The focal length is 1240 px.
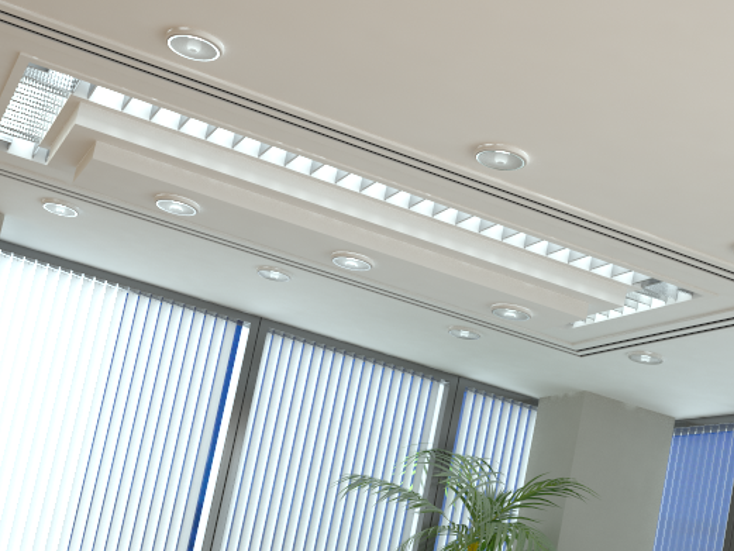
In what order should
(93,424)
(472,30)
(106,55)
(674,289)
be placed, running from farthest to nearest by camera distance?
(93,424) > (674,289) > (106,55) > (472,30)

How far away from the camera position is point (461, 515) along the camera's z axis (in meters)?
9.34

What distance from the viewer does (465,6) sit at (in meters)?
4.14

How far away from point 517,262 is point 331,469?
316 cm

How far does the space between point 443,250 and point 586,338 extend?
1.81 m

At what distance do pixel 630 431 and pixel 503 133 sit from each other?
4.64m

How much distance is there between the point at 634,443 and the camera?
9114 millimetres

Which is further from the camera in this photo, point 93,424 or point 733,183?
point 93,424

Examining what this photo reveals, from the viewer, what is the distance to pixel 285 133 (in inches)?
214

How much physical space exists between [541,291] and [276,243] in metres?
1.38

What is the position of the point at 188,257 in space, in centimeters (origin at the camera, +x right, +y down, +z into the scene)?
(-110, -11, 764)

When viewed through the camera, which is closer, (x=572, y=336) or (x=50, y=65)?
(x=50, y=65)

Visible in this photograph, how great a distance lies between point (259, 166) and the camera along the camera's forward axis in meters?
5.84

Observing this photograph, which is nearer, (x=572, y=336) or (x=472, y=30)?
(x=472, y=30)

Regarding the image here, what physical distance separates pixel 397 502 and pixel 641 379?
5.92ft

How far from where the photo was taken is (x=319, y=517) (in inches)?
347

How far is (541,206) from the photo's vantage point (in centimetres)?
566

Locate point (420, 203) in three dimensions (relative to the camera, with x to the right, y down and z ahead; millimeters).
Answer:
(252, -335, 6099)

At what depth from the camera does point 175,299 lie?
8.54m

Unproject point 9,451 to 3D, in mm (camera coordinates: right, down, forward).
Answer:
(-2358, 1149, 7978)

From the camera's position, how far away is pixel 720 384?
26.6ft

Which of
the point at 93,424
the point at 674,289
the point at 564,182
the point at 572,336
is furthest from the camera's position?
the point at 93,424

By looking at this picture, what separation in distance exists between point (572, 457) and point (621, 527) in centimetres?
64
